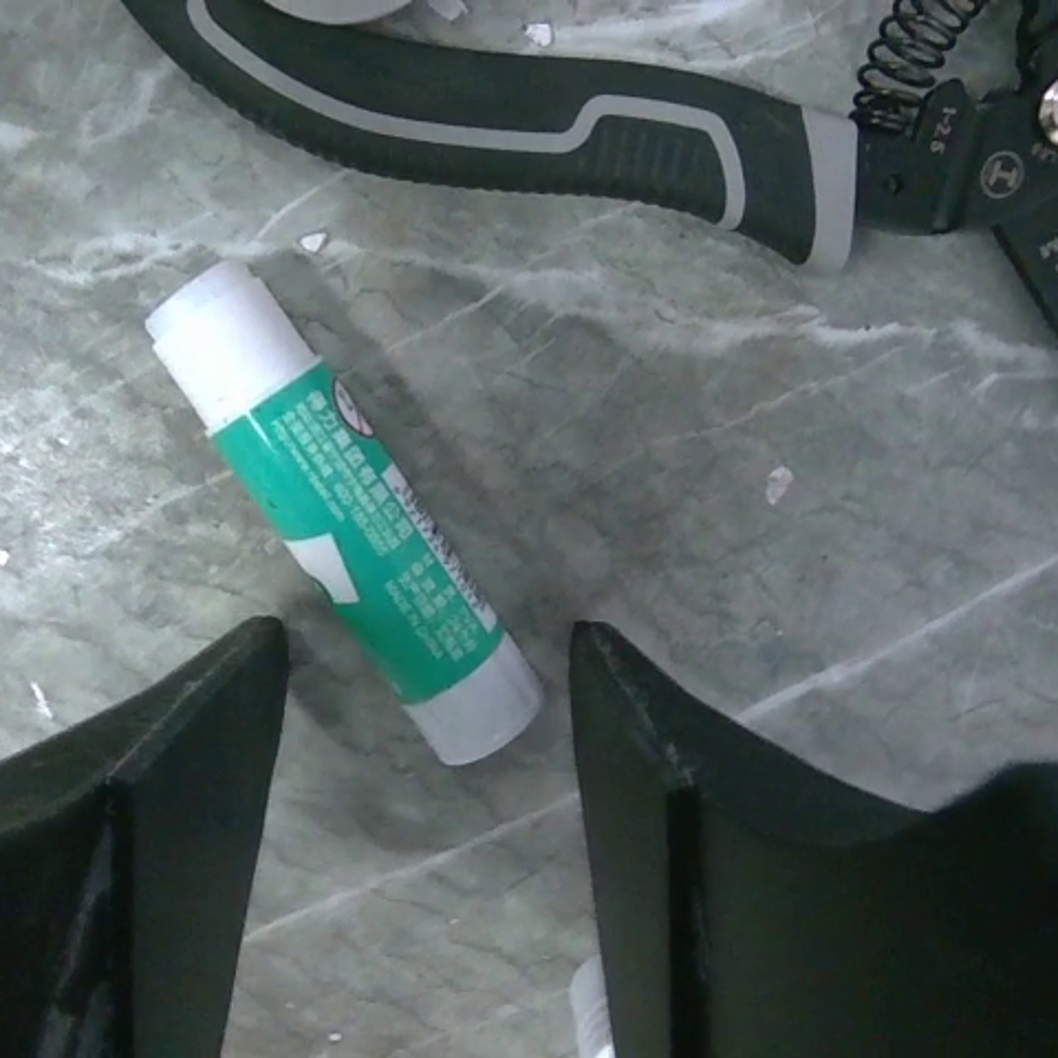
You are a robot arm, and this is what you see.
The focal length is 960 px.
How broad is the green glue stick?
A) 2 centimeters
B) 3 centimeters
A
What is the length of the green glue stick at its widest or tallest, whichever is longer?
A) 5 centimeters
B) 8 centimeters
B
